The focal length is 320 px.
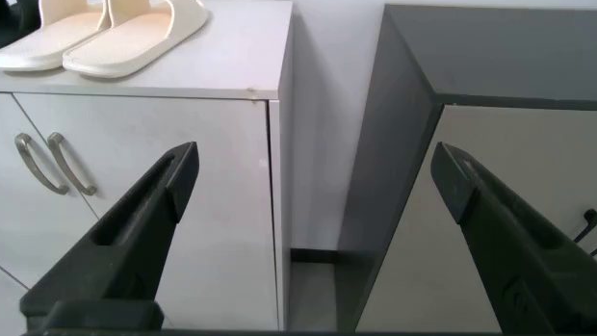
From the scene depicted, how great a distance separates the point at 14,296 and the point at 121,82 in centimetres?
65.0

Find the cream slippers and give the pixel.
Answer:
(104, 30)

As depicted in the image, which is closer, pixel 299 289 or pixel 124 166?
pixel 124 166

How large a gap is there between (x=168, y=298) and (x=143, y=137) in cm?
45.2

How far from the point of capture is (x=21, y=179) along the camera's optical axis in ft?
1.373

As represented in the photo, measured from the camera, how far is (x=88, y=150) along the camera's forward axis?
0.392 m

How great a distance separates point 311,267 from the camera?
1029 millimetres

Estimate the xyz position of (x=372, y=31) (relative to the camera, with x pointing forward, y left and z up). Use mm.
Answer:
(585, -137, 255)

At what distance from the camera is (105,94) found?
13.56 inches

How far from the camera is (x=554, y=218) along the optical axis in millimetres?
446

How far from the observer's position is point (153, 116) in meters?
0.363

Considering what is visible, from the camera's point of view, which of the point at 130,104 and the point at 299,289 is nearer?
the point at 130,104

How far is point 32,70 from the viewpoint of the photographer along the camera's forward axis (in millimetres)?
343

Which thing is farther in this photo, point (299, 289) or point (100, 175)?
point (299, 289)

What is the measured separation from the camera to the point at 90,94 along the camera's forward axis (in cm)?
34.4

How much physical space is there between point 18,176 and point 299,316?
2.546ft

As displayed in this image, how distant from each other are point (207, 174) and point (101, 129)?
0.444ft

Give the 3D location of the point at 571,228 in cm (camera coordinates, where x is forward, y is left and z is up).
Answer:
(46.2, -40.1, -8.9)
